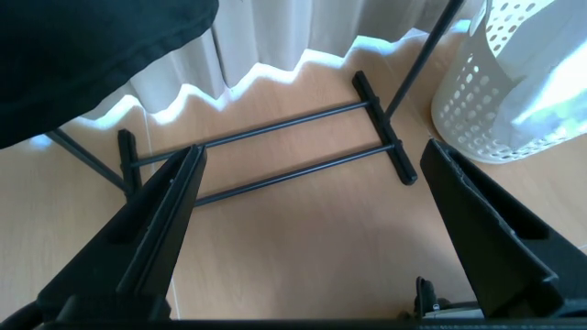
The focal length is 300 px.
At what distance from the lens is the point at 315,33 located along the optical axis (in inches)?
37.39

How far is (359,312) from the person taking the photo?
2.326 feet

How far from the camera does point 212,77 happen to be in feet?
2.930

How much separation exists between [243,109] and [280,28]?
26.8 centimetres

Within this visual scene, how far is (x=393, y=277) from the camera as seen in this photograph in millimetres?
745

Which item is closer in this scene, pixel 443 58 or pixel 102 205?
pixel 102 205

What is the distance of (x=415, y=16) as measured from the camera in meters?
0.994

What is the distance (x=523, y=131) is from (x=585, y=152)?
517mm

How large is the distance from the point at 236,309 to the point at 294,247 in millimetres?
200

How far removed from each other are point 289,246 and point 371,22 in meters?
0.753

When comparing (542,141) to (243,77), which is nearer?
(542,141)

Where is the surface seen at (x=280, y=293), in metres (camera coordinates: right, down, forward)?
(-0.022, 0.310, 0.724)

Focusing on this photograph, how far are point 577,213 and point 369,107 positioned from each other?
0.645 m

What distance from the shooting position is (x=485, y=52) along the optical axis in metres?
0.654

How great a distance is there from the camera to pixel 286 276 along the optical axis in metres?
0.744

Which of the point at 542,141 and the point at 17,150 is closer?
the point at 542,141

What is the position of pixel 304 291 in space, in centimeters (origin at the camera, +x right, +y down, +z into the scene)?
(3.5, 30.6, 72.7)

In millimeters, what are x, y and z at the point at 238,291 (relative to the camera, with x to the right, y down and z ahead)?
(-124, 306, 725)

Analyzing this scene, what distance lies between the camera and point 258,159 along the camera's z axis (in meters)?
0.887

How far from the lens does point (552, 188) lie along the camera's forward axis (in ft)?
2.836

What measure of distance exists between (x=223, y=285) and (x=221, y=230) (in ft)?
0.450
